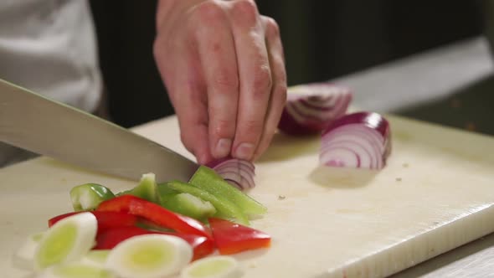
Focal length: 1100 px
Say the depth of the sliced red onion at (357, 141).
about 75.9 centimeters

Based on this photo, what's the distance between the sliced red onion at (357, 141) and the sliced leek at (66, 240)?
about 23.5 centimeters

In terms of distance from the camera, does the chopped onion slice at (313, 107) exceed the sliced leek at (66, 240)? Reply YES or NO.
YES

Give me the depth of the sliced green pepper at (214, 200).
about 67.0 centimeters

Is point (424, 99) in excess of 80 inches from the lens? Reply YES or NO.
NO

